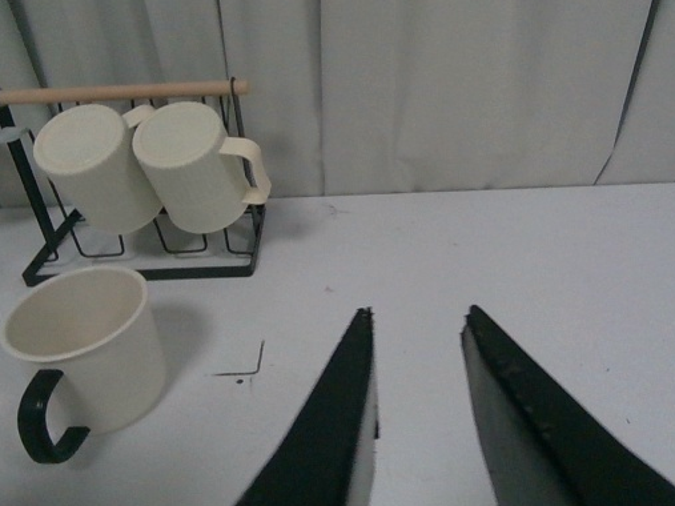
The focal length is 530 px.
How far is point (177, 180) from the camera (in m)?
0.428
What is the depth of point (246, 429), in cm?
37.5
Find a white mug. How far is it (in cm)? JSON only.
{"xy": [83, 152], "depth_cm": 42.1}
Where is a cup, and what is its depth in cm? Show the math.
Pixel: (83, 330)
Endpoints: (63, 274), (99, 433)
Size in the image = √((99 - 63)² + (433 - 274)²) = 163 px
Actual size ≈ 11.4 cm
Distance from the camera = focal length · actual size / size in the image = 530 · 11.4 / 163 = 37.1 cm
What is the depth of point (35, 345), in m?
0.362
